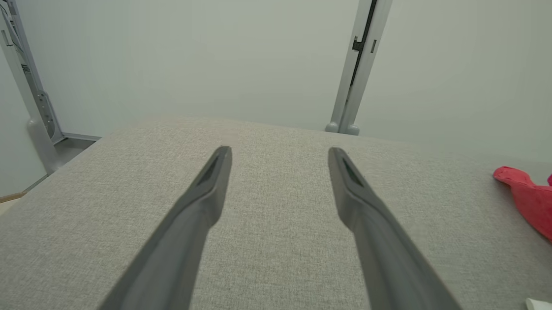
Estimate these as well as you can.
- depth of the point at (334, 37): 632 millimeters
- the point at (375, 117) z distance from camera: 755 millimeters
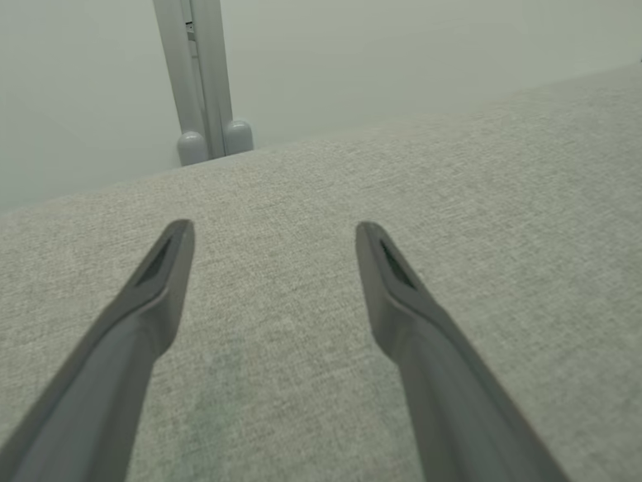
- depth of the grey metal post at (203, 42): 474 millimeters
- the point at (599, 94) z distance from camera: 310 millimeters
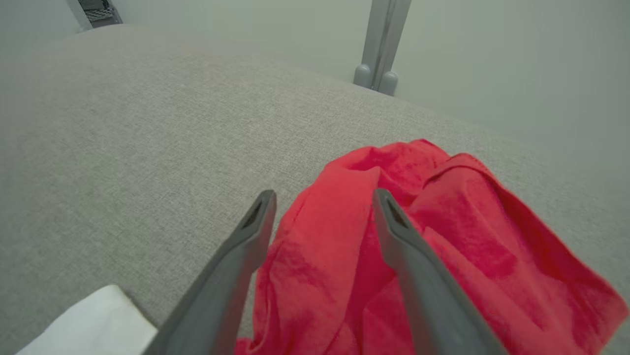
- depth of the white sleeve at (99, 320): 127 millimeters
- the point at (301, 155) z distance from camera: 211 millimeters
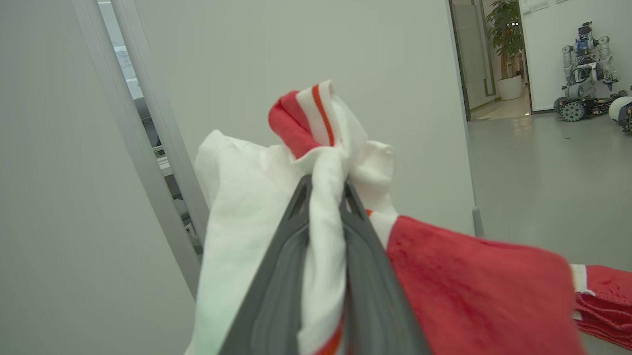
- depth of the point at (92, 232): 384 millimeters
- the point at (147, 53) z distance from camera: 398 millimeters
